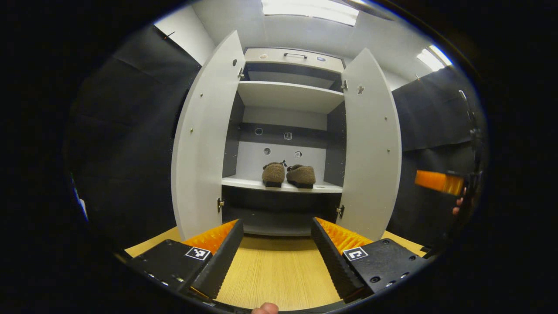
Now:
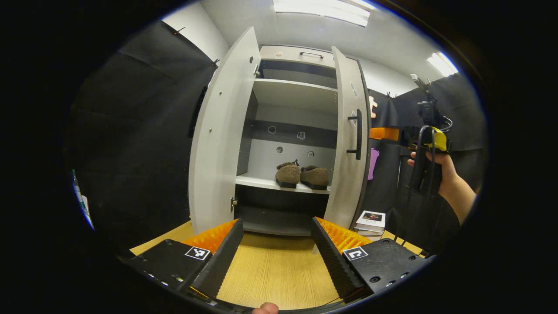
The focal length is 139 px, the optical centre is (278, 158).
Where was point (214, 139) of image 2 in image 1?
[196, 140]
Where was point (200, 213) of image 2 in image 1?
[185, 214]
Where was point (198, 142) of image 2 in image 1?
[179, 142]
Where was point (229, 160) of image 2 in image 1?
[214, 161]
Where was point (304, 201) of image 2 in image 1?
[291, 200]
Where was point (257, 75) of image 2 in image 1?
[241, 77]
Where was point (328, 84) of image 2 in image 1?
[313, 83]
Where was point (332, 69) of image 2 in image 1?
[316, 69]
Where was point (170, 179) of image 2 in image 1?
[161, 183]
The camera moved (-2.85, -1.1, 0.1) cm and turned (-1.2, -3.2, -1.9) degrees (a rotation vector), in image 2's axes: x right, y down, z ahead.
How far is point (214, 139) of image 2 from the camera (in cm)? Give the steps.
In image 1: (196, 140)
Lens distortion: too large to triangulate
Estimated depth: about 30.0 cm
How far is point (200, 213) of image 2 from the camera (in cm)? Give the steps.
In image 1: (185, 214)
Lens distortion: too large to triangulate
Estimated depth: about 25.1 cm
